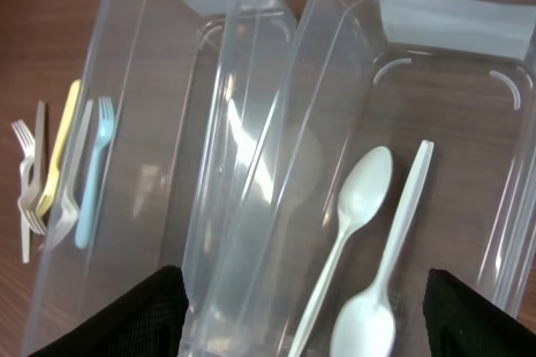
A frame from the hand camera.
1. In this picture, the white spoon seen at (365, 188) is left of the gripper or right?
right
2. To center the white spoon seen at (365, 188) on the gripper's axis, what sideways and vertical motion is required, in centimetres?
right 4.2 centimeters / down 6.2 centimeters
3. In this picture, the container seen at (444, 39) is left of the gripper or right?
right
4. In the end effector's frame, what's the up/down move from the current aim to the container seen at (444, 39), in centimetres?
up 3.4 centimeters
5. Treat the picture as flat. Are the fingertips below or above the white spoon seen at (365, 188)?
below
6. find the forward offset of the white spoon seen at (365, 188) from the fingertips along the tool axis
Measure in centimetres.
15.4 centimeters
